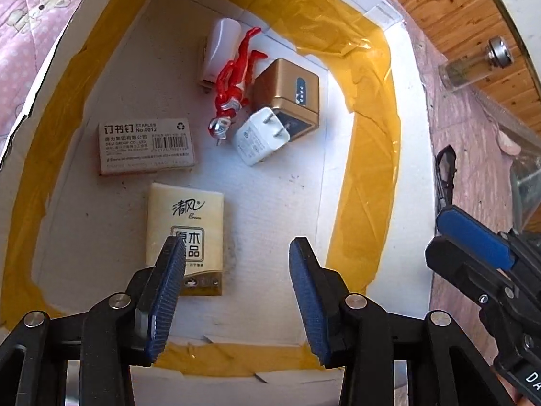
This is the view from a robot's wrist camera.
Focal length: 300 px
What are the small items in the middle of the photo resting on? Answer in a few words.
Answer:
The bottom of a white box
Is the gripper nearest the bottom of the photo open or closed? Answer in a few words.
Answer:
It is open
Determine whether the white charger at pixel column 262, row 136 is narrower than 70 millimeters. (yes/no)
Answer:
yes
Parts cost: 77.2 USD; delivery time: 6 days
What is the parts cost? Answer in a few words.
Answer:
77.2 USD
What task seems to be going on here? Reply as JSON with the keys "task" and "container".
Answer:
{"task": "picking up or placing small items", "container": "white box edged with yellow tape"}
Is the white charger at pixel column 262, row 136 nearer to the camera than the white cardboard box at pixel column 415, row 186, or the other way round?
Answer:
white cardboard box
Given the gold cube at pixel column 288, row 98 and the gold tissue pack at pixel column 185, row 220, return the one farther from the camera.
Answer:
gold cube
